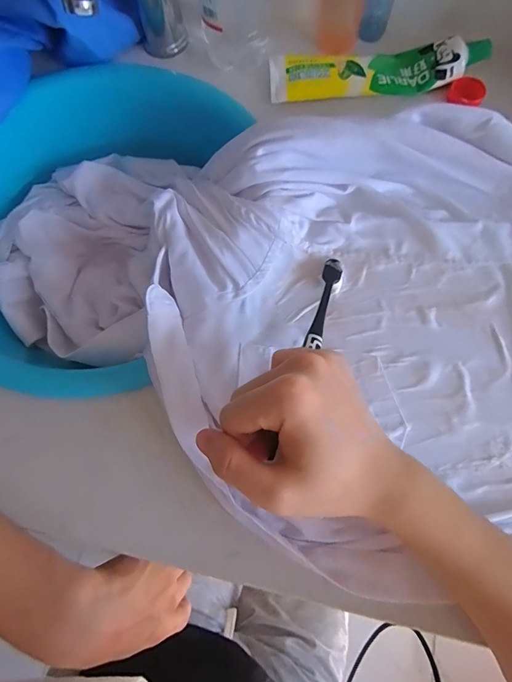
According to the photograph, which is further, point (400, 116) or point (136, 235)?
point (136, 235)

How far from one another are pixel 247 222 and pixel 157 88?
210 millimetres

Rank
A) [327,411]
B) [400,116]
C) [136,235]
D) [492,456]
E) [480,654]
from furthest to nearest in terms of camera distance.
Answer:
[480,654] > [136,235] > [400,116] > [492,456] > [327,411]

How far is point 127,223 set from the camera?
37.5cm

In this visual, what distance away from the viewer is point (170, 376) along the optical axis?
266mm

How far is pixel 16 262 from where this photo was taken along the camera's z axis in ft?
1.172

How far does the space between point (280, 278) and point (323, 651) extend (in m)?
0.480

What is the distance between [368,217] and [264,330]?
13.7cm

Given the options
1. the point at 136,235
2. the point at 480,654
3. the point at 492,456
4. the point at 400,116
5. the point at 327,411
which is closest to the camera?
the point at 327,411

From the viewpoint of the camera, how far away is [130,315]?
34.0 centimetres

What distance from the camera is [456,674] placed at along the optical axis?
0.828 meters

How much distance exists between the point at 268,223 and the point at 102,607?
304 mm

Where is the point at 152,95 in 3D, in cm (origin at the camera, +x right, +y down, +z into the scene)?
(-11.0, -26.3, 39.7)

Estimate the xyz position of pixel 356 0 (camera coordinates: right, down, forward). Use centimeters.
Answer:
(9.6, -32.7, 35.5)

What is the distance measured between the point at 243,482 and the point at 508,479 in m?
0.201

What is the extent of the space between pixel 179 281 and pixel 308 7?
1.129 ft

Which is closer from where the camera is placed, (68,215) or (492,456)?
(492,456)

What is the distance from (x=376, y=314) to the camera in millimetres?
304

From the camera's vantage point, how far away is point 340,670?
48.7cm

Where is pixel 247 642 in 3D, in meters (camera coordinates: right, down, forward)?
(-0.012, 0.391, 0.480)

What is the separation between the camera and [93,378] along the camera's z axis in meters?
0.293

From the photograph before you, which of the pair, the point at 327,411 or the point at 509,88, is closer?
the point at 327,411

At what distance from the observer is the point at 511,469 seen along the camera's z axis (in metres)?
0.266
